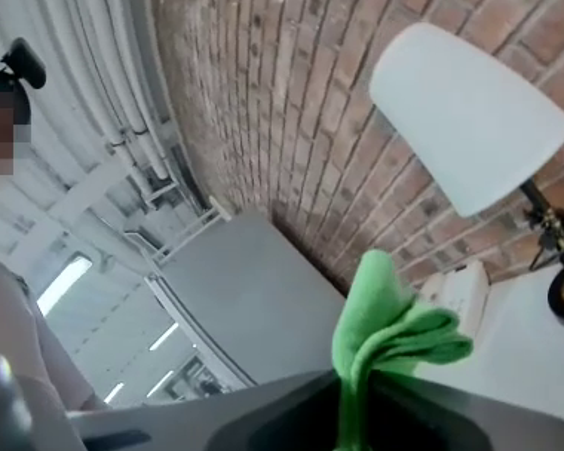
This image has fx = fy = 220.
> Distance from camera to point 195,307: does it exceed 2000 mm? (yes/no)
No.
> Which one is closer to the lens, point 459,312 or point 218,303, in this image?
Point 459,312.
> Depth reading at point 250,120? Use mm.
798 mm.
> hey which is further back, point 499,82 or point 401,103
Point 401,103.
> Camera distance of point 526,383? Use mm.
117 mm.
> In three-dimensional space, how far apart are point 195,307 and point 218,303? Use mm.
94 mm.
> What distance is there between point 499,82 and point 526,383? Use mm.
336 mm.
